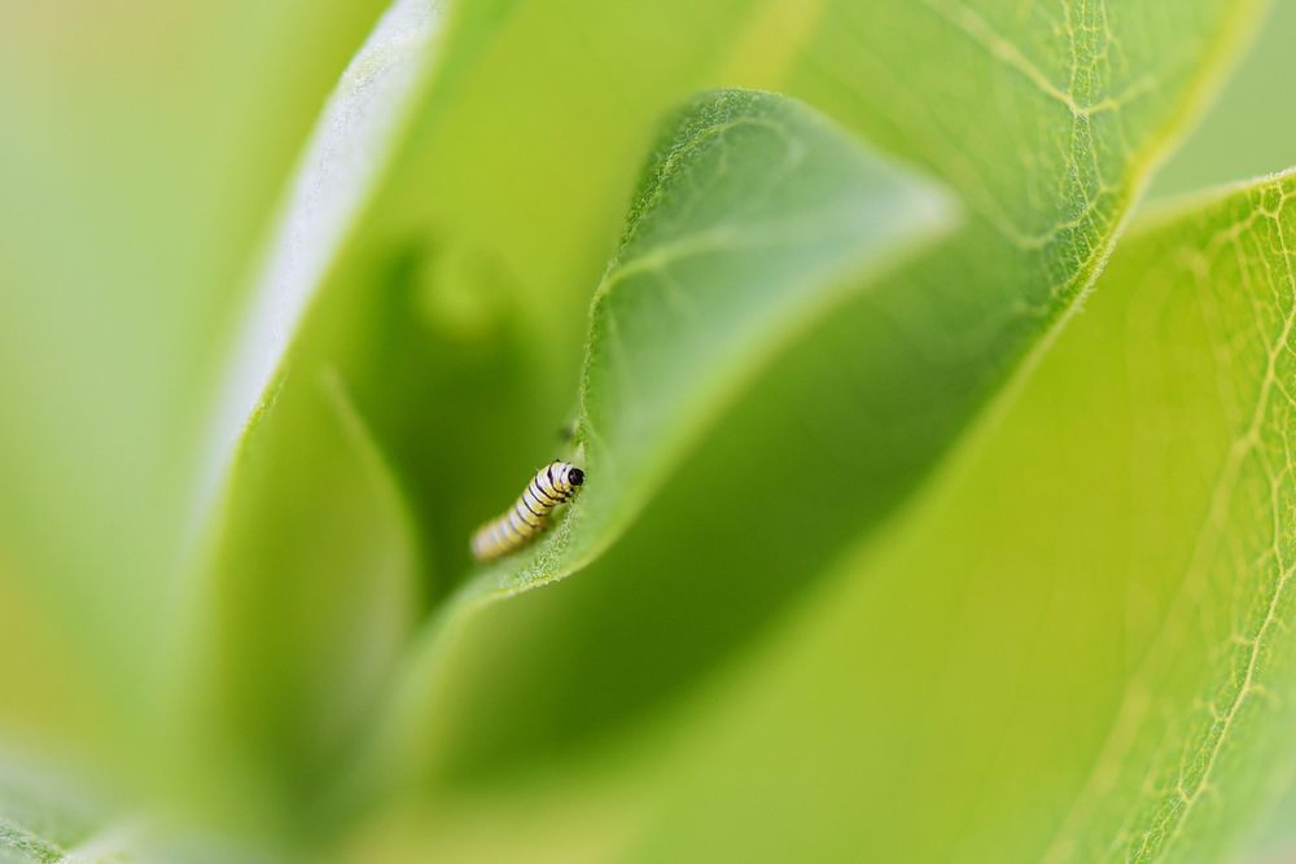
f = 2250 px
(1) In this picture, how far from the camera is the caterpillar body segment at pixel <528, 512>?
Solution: Seen from the camera, the caterpillar body segment at pixel <528, 512> lies at a depth of 13.6cm.
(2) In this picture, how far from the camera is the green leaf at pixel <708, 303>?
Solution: Seen from the camera, the green leaf at pixel <708, 303> lies at a depth of 9.7cm.
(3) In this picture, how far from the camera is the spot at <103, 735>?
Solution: Seen from the camera, the spot at <103, 735> lies at a depth of 17.5cm.
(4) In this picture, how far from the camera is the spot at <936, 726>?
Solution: Seen from the camera, the spot at <936, 726> lies at a depth of 15.1cm.
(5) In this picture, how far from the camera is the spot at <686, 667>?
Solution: Seen from the camera, the spot at <686, 667> lies at a depth of 15.0cm.
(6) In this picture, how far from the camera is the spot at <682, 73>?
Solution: Seen from the camera, the spot at <682, 73> lies at a depth of 15.2cm.
